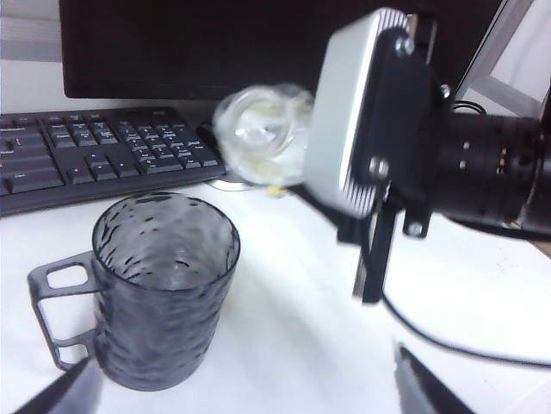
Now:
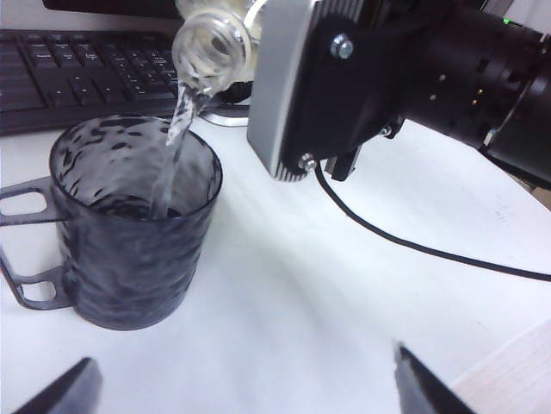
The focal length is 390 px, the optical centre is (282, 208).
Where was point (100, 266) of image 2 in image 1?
[129, 333]
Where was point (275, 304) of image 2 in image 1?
[288, 361]
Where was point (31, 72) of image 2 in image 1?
[52, 151]
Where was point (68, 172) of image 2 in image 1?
[105, 244]
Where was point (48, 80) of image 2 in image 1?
[68, 158]
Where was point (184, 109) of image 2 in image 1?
moved
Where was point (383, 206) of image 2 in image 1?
hidden
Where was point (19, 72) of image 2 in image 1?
[41, 153]
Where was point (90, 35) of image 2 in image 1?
[105, 114]
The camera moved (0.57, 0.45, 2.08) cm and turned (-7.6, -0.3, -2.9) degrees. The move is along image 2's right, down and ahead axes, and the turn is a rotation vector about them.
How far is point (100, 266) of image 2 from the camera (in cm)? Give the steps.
In image 1: (129, 333)
Lens distortion: small
Without the rotation = (129, 333) rotated by (7.6, 0.3, 2.9) degrees = (131, 270)
Disparity in x = 131 − 100 = 31 px
Pixels from centre = 131 − 282 = -151 px
Depth = (focal length × move right − pixels from centre × move ahead) / disparity = (390 × 0.57 − (-151) × 2.08) / 31 = (222.3 − (-314.08)) / 31 = 536.38 / 31 = 17.3 cm
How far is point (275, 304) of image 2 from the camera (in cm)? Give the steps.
In image 1: (288, 361)
Lens distortion: small
Without the rotation = (288, 361) rotated by (7.6, 0.3, 2.9) degrees = (284, 304)
Disparity in x = 284 − 275 = 9 px, too small to triangulate
Depth by eye ≈ 26.5 cm
